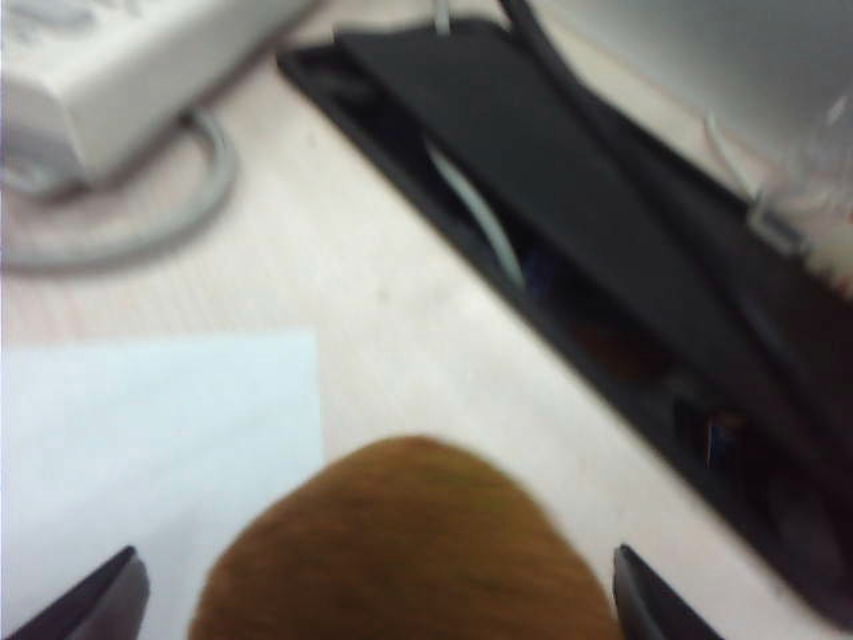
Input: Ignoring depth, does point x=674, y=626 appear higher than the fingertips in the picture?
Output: No.
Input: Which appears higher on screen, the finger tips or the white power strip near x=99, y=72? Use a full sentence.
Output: The white power strip near x=99, y=72 is higher in the 2D image.
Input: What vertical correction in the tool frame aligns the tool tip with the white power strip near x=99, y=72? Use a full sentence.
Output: The gripper's vertical error to the white power strip near x=99, y=72, expressed in its own frame, is 2.1 inches up.
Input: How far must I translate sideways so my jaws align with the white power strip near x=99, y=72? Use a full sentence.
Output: Relative to the jaws, the side-to-side position of the white power strip near x=99, y=72 is 3.1 inches to the left.
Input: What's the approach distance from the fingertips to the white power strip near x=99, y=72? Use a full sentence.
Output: In the pointing direction, the distance still to close between the jaws and the white power strip near x=99, y=72 is 4.0 inches.
